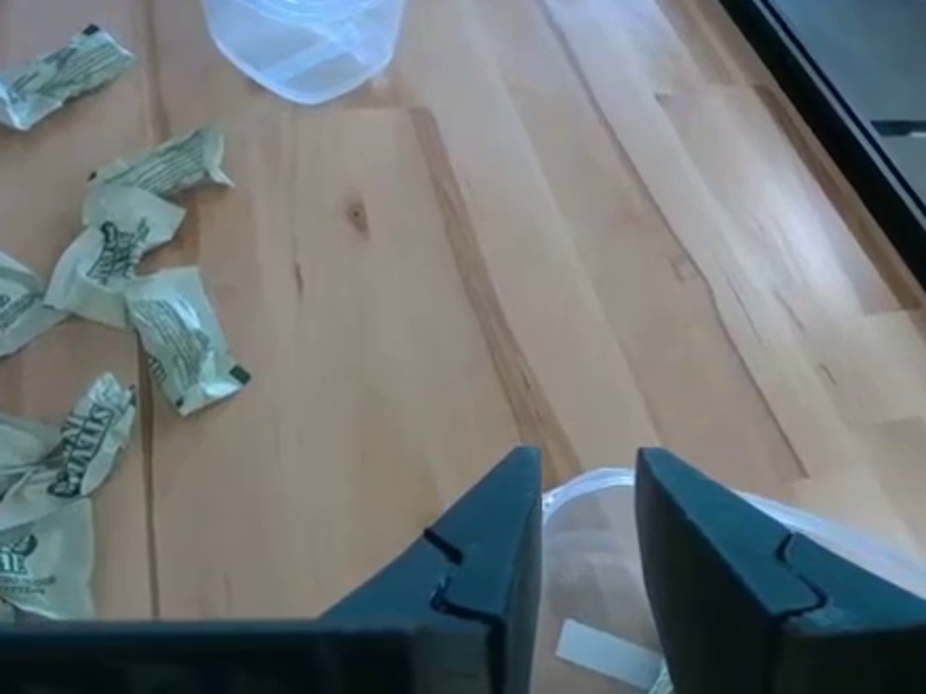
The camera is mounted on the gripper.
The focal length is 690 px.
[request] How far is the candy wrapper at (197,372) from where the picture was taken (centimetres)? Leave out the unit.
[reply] 22.3
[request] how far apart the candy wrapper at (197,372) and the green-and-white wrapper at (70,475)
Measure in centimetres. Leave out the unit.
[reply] 4.7
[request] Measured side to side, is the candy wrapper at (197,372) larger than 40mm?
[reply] Nope.
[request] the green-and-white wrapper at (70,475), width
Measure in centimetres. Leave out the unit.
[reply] 1.6
